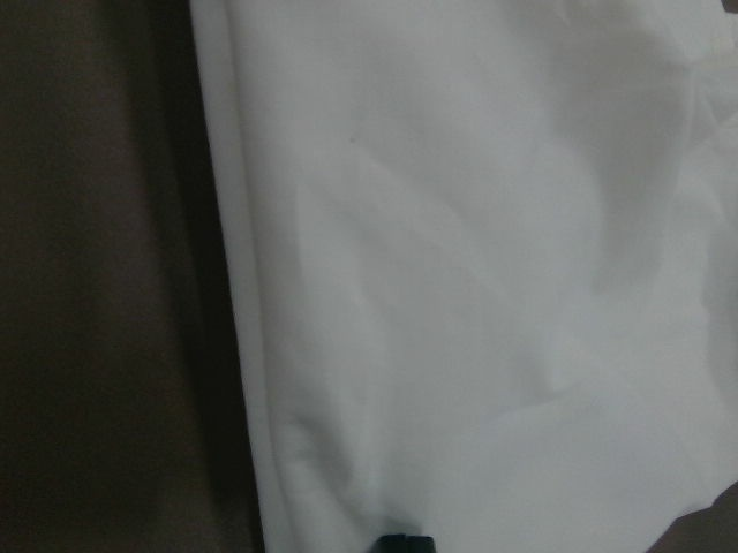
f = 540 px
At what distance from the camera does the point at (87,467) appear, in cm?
Around 12.2 cm

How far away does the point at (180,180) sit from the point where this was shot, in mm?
Around 133 mm

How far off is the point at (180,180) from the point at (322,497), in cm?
Around 8.8 cm

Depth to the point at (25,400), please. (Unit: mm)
Around 116 mm

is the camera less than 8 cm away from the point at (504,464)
No

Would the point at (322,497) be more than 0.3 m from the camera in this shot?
No

